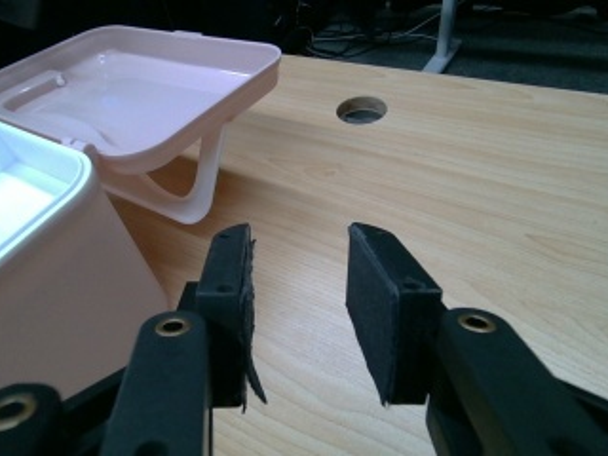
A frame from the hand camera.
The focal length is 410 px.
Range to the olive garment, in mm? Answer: This photo doesn't show any olive garment.
What's the camera's distance to pixel column 447, row 422, in mm? Answer: Pixel column 447, row 422 sits 71 millimeters from the camera.
